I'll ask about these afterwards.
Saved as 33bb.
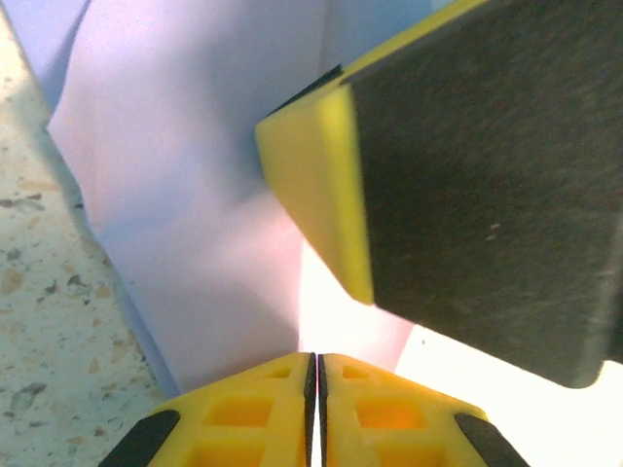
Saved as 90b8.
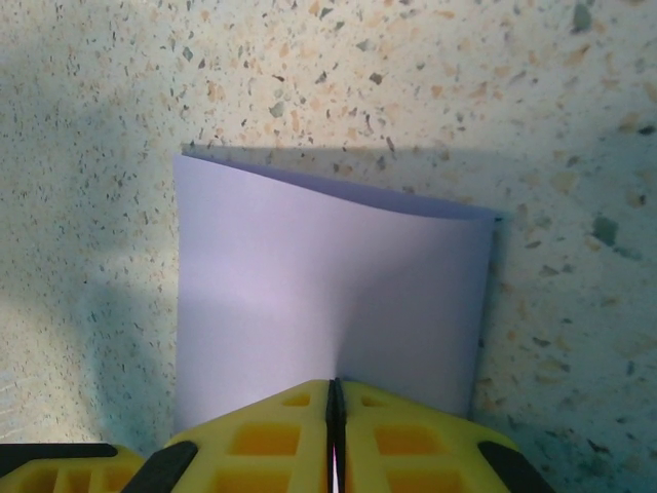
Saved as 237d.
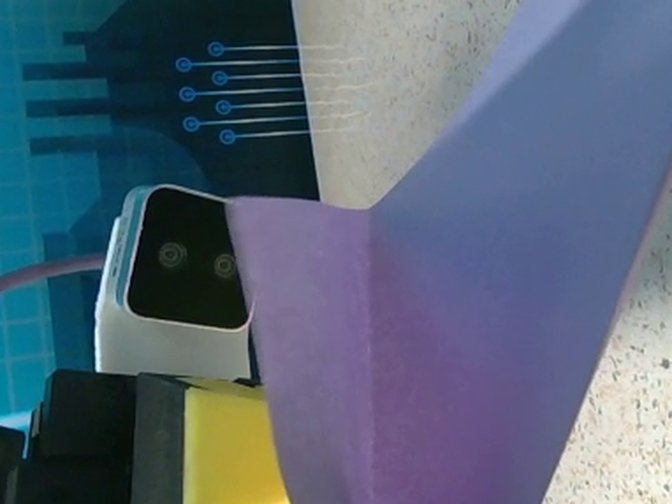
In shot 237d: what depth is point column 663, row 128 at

8.3 centimetres

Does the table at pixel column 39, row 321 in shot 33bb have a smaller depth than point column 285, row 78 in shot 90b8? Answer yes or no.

Yes

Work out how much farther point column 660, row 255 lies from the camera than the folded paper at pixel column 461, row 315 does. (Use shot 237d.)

12.3 centimetres

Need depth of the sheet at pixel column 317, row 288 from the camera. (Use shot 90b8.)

9.2 centimetres

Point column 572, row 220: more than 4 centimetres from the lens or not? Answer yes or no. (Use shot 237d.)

Yes

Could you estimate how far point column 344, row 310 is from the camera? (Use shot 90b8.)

8.8 centimetres

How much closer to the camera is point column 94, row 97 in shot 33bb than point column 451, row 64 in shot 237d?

28.9 centimetres

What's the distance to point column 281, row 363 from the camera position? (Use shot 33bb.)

8.2 centimetres

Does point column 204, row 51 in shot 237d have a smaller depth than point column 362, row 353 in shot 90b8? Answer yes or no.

No

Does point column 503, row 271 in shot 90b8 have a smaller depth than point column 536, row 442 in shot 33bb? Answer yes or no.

Yes

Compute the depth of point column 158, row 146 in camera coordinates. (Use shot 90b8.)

12.9 centimetres

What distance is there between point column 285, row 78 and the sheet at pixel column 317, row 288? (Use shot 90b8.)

4.9 centimetres

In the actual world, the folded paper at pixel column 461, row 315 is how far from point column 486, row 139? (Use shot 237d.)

2.4 centimetres

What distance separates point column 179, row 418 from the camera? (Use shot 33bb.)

6.1 centimetres

